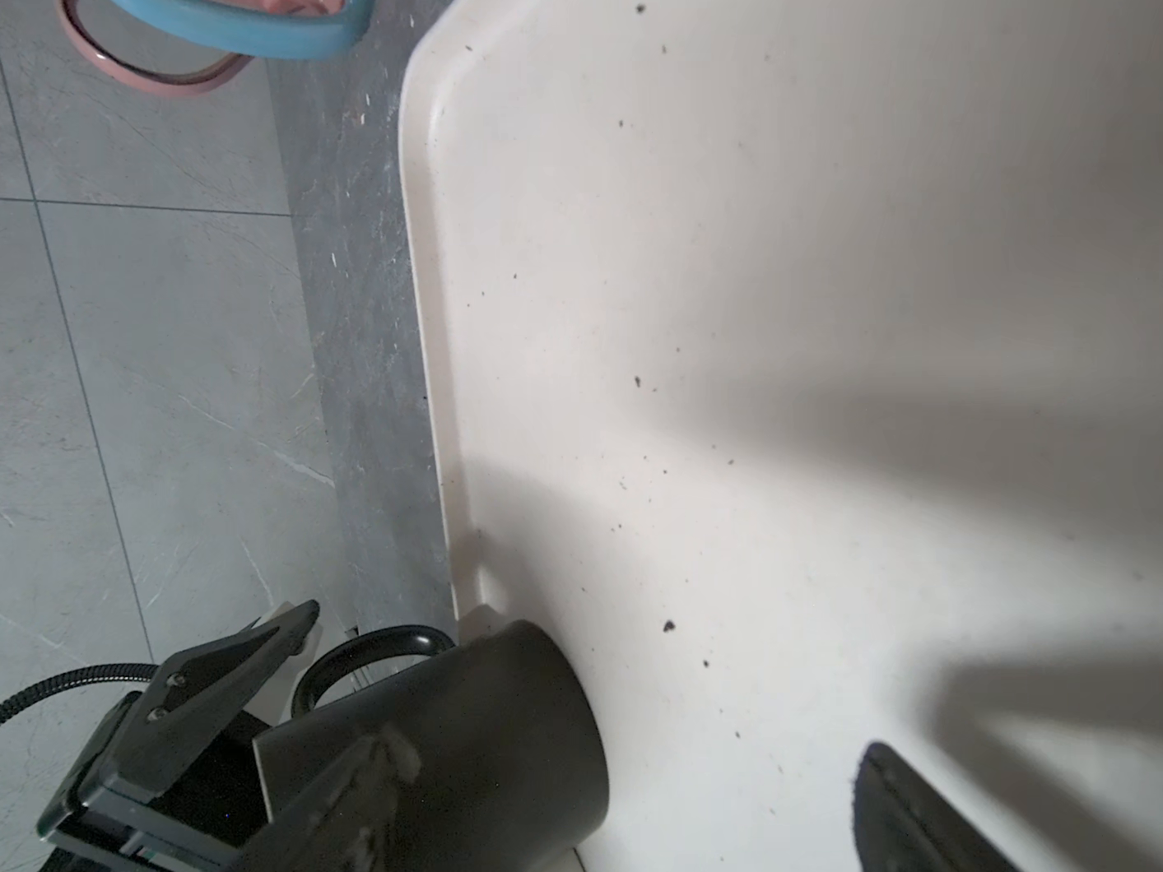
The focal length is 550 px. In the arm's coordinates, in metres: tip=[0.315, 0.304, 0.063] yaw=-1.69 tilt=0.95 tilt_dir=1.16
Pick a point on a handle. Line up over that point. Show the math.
Handle: pixel (255, 32)
Spot straight below the gripper: (786, 662)
Gap right in the picture ≈ -0.171 m
Gap up in the picture ≈ 0.154 m
Picture right, in the arm's axes = (cos(yaw), sin(yaw)) = (cos(-1.69), sin(-1.69)) = (-0.119, -0.993)
Picture up, in the arm's axes = (-sin(yaw), cos(yaw)) = (0.993, -0.119)
Move = gap right * picture right + gap up * picture up = -0.171 * (-0.119, -0.993) + 0.154 * (0.993, -0.119) = (0.173, 0.151) m
Goal = tip + move = (0.315, 0.304) + (0.173, 0.151) = (0.488, 0.455) m
Distance to move = sqrt(0.173^2 + 0.151^2) = 0.230 m
Lined up before the move (within 0.02 m)? 0.230 >= 0.02, so no
